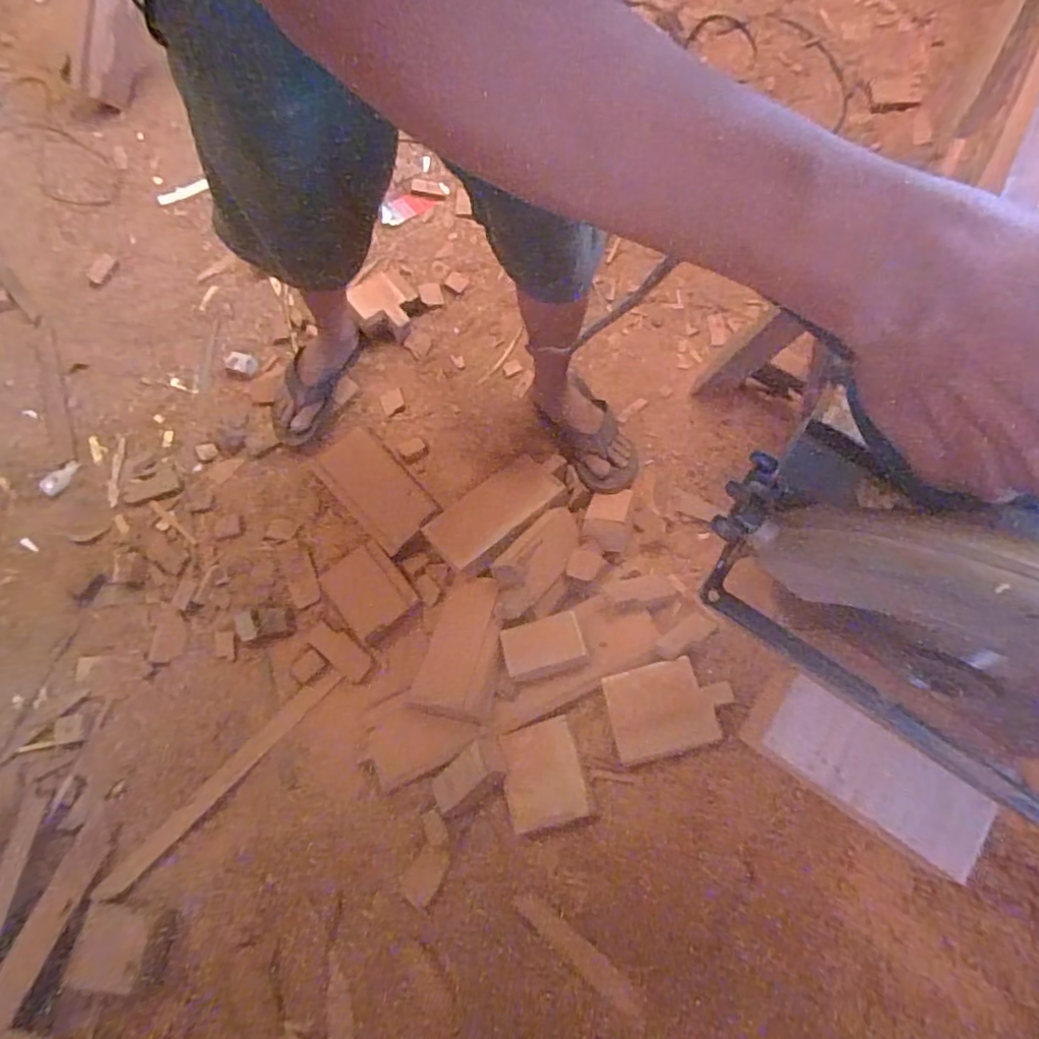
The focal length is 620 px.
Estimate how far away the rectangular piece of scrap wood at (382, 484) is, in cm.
110.6
